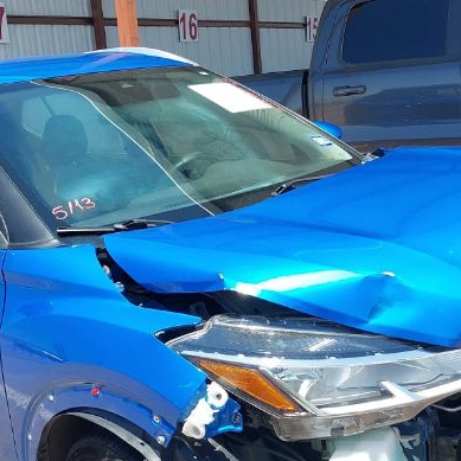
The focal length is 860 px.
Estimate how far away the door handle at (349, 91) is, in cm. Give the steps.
Opposite edges: (333, 91), (366, 89)
True size ~ 27.2 cm
Size in the image = sqrt((366 - 333)**2 + (91 - 89)**2) = 33 px
Distance = focal length * true size / size in the image = 860 * 27.2 / 33 = 708.8 cm
